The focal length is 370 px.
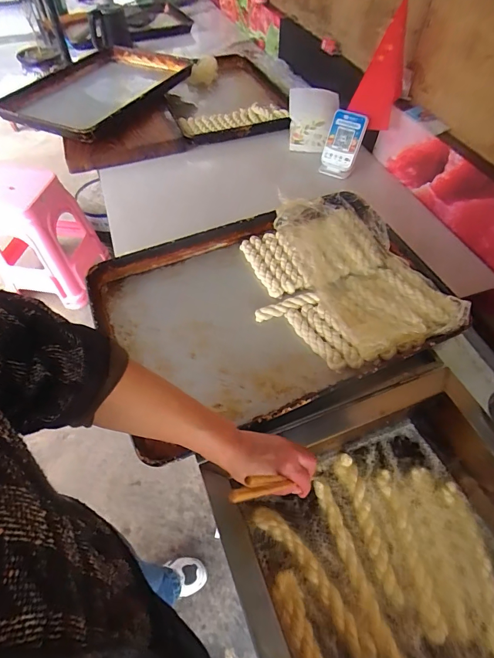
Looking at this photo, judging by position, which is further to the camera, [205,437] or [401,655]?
[401,655]

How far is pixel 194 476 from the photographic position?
1.316 meters

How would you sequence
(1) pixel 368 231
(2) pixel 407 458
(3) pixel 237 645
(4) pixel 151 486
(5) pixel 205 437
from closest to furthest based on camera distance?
1. (5) pixel 205 437
2. (2) pixel 407 458
3. (1) pixel 368 231
4. (3) pixel 237 645
5. (4) pixel 151 486

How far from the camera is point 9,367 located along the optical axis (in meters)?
0.274

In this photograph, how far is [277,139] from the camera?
3.935 feet

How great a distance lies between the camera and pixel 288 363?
0.646 meters

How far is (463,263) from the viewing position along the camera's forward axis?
85.2cm

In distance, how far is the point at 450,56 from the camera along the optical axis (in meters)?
0.788

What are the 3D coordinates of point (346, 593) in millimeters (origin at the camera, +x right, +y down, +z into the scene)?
(150, 399, 563)

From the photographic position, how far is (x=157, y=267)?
0.763 meters

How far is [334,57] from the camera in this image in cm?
111.9

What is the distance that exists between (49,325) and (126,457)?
3.879ft

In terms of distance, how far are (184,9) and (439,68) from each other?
1.637 meters

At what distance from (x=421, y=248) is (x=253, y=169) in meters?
0.633

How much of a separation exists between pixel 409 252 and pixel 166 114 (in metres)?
0.934

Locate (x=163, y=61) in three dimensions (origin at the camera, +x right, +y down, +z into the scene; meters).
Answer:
(-0.304, -0.982, 1.368)

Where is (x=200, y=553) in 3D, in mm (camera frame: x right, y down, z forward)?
(-147, 718, 1191)

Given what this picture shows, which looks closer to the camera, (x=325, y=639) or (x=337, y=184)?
(x=325, y=639)

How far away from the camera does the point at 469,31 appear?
692mm

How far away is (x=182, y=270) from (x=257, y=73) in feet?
3.526

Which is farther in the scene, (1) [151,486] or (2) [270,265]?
(1) [151,486]

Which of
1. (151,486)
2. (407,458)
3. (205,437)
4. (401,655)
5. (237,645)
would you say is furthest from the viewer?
(151,486)

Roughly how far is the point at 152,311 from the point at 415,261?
20.48 inches
